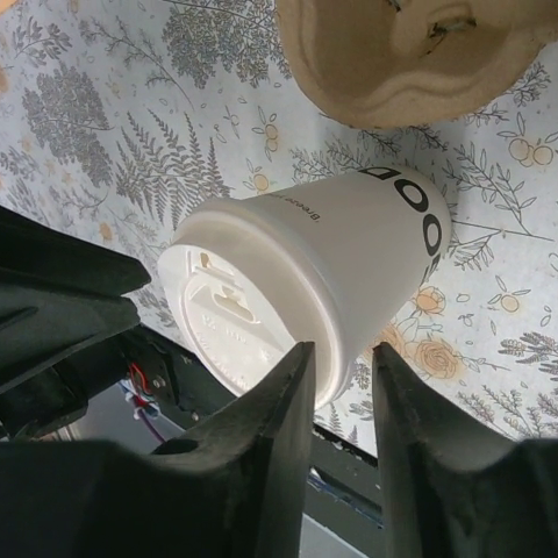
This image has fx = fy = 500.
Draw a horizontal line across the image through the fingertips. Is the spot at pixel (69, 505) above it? no
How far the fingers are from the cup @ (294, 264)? 3.5 cm
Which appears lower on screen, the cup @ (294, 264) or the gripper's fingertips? the gripper's fingertips
